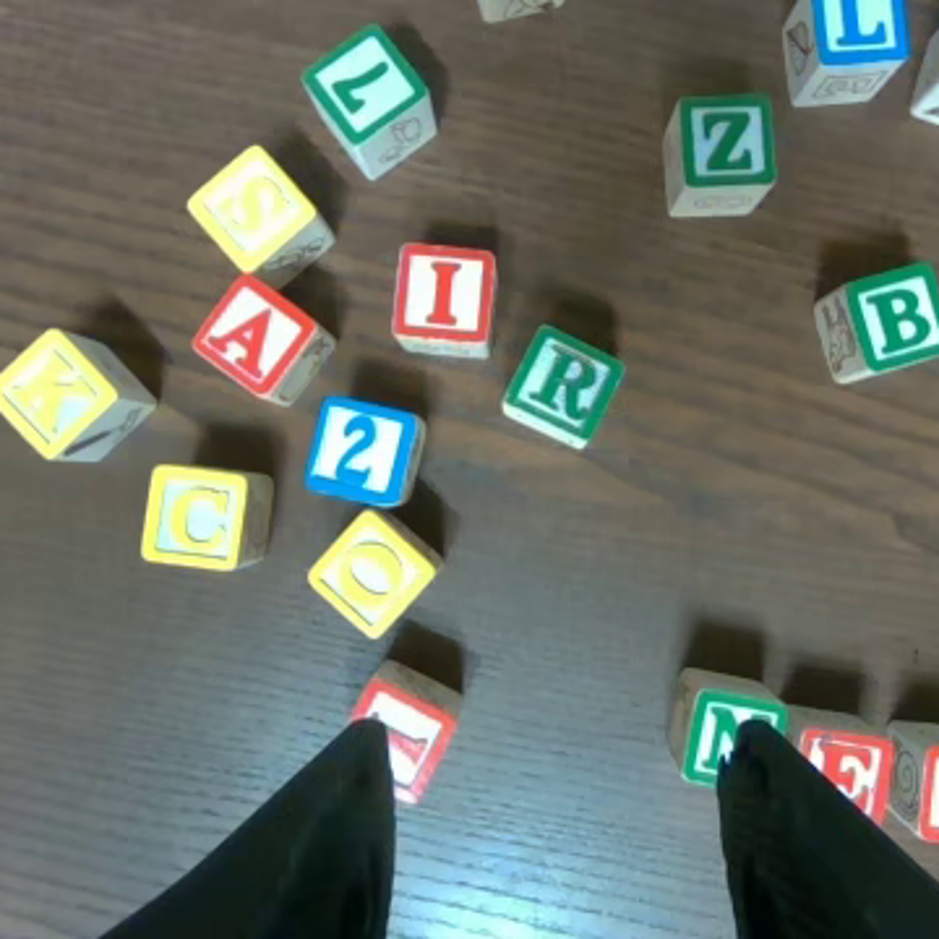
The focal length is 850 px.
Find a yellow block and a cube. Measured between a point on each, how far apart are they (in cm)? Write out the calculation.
Yellow block: at (251, 209), depth ≈ 26.2 cm
Cube: at (369, 92), depth ≈ 26.4 cm
Difference across the image ≈ 5.2 cm
Depth difference = 26.4 - 26.2 = 0.2 cm
Straight-line distance = sqrt(difference across the image^2 + depth difference^2) = sqrt(5.2^2 + 0.2^2) = 5.2 cm
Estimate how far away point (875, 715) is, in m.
0.297
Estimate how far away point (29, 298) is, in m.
0.289
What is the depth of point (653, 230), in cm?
29.7
